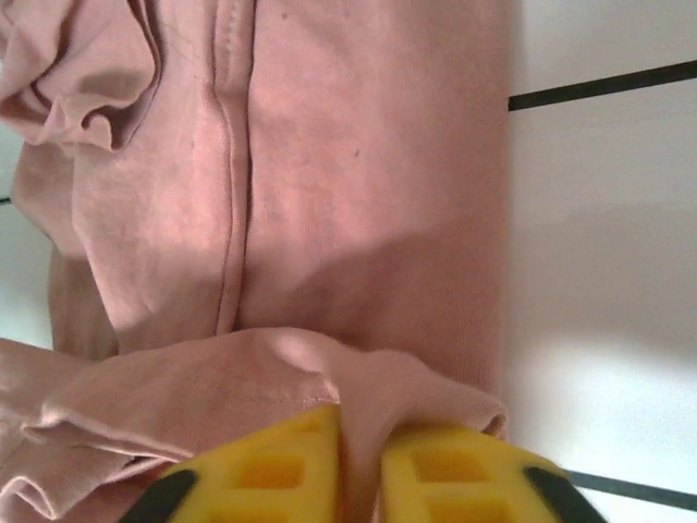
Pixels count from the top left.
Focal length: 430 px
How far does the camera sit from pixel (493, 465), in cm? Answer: approximately 6.6 cm
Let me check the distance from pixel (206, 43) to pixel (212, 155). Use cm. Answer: approximately 3.9 cm
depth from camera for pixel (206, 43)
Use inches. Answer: approximately 5.7 in
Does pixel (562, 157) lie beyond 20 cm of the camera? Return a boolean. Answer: false
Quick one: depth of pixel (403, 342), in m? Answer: approximately 0.125 m
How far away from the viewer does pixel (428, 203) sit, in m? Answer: approximately 0.119 m
